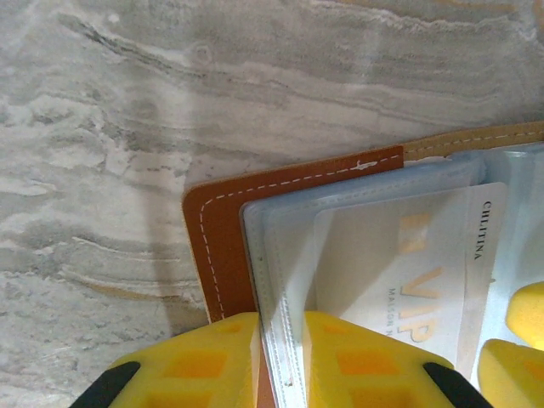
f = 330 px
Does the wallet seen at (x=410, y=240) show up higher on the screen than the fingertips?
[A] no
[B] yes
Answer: B
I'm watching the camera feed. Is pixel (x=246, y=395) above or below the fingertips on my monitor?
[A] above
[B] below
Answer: B
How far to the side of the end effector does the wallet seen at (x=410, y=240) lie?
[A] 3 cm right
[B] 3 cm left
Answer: A
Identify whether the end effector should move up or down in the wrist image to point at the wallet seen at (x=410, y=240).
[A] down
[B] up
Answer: B
